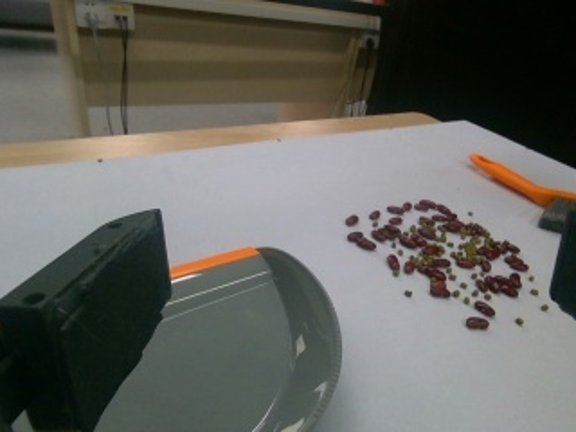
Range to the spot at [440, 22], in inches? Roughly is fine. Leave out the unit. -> 47
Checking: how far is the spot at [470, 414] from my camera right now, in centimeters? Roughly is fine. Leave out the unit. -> 20
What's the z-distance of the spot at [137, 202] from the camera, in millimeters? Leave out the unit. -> 332
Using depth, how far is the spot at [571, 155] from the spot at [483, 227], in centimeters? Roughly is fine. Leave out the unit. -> 67
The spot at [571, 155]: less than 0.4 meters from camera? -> no
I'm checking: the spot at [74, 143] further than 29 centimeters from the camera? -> yes
